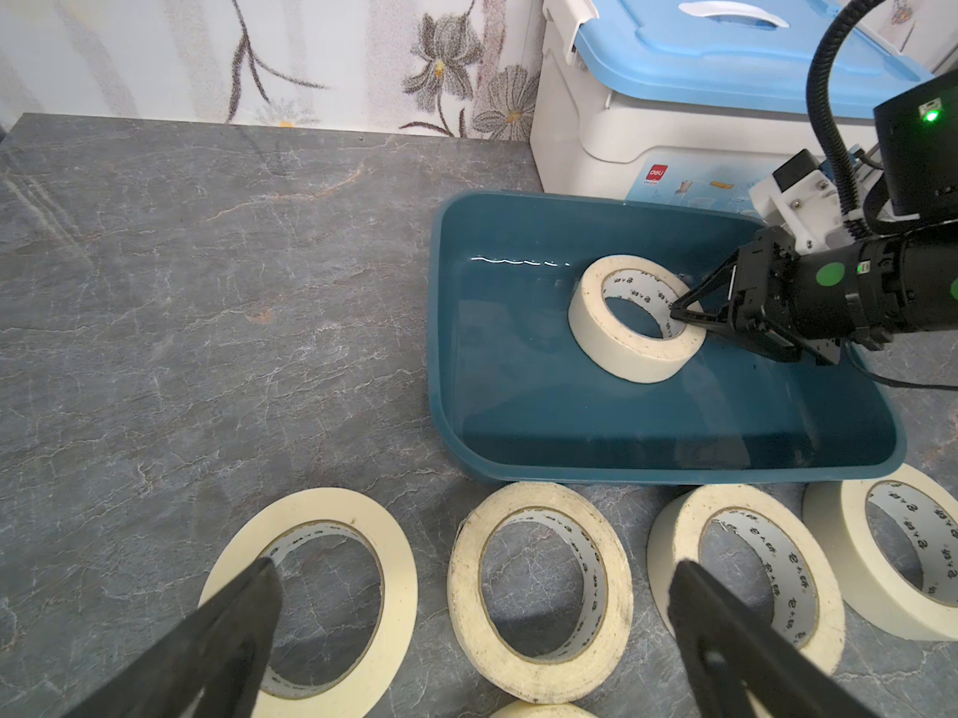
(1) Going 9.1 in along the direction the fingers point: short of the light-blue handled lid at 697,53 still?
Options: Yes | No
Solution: Yes
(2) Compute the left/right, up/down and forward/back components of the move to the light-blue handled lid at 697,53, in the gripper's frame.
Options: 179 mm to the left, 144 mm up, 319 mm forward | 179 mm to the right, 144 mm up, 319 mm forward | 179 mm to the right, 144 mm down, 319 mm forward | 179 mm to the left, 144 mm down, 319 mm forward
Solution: 179 mm to the right, 144 mm up, 319 mm forward
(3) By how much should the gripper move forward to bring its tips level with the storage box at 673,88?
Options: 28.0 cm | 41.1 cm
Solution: 28.0 cm
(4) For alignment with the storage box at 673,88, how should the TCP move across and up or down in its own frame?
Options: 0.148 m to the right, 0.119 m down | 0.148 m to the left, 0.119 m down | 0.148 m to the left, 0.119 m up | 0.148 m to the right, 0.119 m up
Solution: 0.148 m to the right, 0.119 m up
